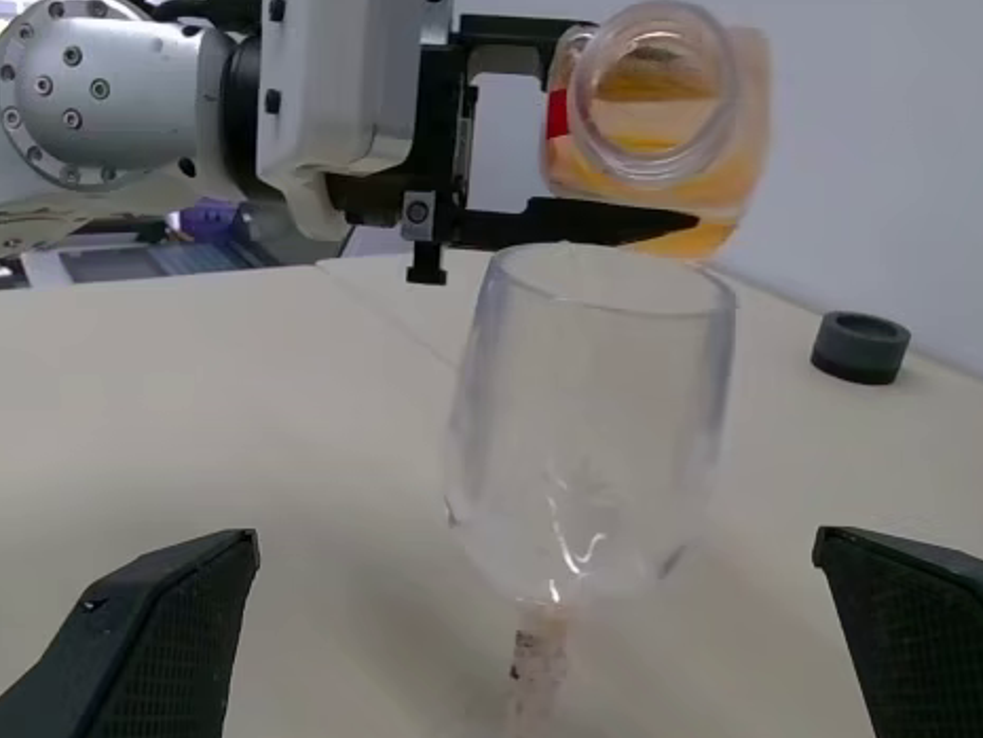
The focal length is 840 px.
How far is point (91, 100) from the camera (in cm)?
23.6
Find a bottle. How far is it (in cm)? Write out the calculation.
Position in the image: (660, 91)
Edges: (548, 107), (767, 144)
Size in pixels = √((767 - 548)² + (144 - 107)²) = 222 px
True size ≈ 5.7 cm
Depth = focal length × true size / size in pixels = 840 × 5.7 / 222 = 21.6 cm
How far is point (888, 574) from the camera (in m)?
0.088
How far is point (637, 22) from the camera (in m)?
0.195
